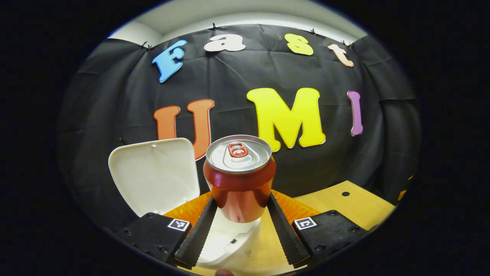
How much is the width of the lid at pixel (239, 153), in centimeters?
Around 5.0 cm, I'd say.
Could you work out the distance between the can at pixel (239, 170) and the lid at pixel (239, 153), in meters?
Best guess: 0.016 m.
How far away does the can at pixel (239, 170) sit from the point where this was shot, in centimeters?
Close to 7.8 cm.
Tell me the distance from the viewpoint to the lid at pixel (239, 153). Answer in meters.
It's 0.090 m away.
